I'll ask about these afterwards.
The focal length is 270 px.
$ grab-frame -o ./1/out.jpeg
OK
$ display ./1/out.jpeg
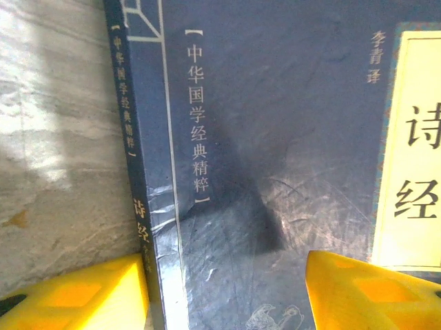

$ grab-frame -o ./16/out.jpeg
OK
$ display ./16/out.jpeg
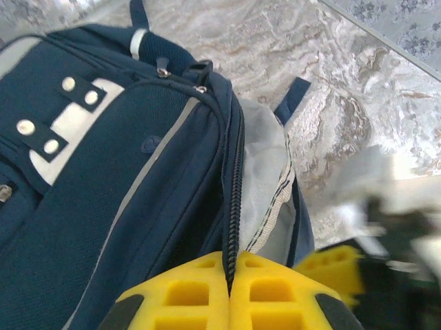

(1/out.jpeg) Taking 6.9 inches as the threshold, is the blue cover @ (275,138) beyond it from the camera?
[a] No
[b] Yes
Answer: a
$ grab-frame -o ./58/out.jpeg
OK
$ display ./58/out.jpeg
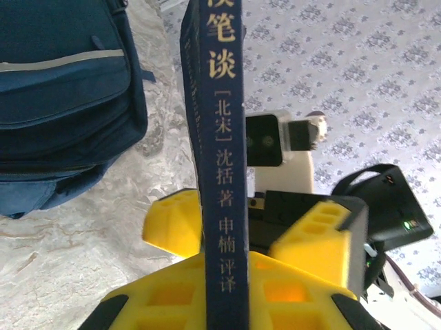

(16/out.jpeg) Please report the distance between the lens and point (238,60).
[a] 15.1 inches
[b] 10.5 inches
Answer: a
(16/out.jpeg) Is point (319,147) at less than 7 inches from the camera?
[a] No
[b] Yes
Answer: a
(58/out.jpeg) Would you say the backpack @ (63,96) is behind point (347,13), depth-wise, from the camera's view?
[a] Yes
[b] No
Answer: b
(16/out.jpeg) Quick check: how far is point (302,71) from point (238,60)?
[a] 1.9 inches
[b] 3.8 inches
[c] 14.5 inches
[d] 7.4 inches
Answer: b
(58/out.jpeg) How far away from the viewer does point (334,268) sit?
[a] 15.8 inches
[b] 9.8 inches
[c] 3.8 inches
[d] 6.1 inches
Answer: c
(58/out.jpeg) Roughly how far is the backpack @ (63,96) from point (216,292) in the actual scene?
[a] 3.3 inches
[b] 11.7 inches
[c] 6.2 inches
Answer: b
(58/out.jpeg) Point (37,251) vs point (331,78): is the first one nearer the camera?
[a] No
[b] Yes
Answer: b
